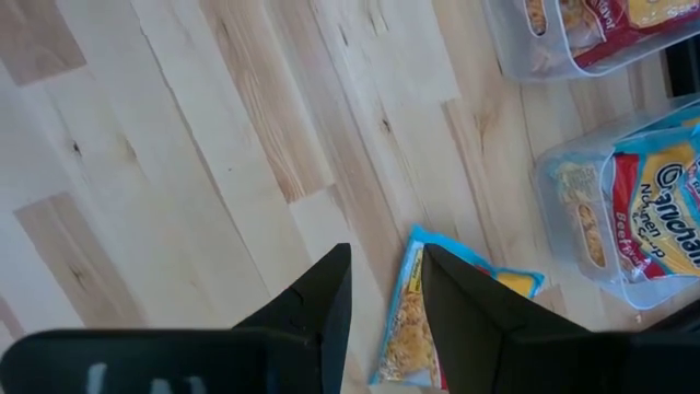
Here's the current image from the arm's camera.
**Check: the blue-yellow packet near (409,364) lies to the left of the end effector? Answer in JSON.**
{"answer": false}

